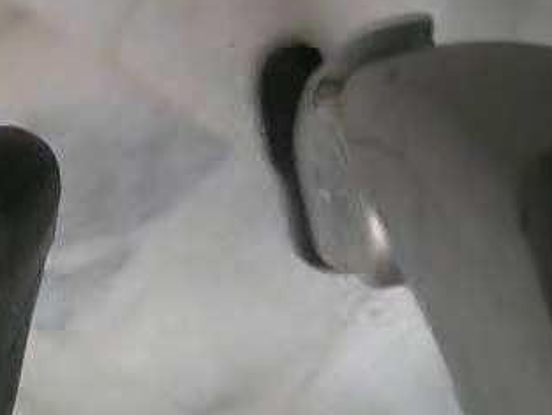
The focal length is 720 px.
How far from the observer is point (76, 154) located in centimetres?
60.1

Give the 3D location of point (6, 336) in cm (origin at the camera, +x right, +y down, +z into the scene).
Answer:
(-3.0, 1.4, 8.1)

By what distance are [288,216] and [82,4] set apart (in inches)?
9.78

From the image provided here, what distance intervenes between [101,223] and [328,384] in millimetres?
247

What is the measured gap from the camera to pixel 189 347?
646 millimetres

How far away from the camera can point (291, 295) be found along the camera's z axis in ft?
2.08

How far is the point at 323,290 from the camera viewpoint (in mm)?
635

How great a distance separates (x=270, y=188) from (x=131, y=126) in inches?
5.09

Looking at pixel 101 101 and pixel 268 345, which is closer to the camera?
pixel 101 101

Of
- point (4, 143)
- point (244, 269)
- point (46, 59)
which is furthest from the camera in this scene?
point (244, 269)

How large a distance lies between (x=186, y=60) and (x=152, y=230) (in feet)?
0.49

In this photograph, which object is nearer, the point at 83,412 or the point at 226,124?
the point at 226,124

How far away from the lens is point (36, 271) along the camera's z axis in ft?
0.31

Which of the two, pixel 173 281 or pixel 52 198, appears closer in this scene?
pixel 52 198

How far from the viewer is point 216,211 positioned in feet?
2.02

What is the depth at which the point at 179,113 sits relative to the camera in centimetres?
59.4

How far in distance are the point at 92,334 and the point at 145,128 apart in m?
0.19

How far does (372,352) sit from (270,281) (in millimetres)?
111

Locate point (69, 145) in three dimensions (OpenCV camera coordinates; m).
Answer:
(-0.177, -0.053, 0.599)

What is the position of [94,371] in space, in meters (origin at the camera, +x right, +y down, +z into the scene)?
(-0.164, 0.146, 0.649)

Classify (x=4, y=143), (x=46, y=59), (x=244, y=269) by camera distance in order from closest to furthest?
(x=4, y=143) → (x=46, y=59) → (x=244, y=269)

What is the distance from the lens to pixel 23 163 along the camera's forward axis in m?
0.09

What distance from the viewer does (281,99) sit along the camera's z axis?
584mm
